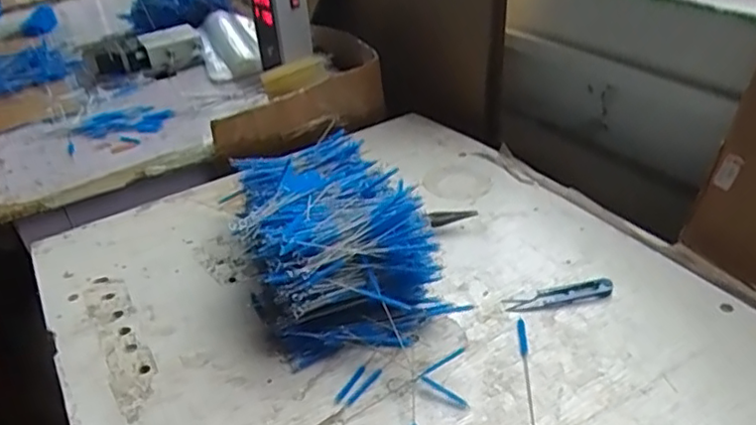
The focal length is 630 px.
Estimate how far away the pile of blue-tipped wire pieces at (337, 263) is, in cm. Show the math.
Opposite edges: (339, 130), (400, 347)
Actual span ≈ 23.8 cm
Apparent span = √((400 - 339)² + (347 - 130)²) = 225 px
Distance from the camera = focal length · actual span / apparent span = 630 · 23.8 / 225 = 66.6 cm
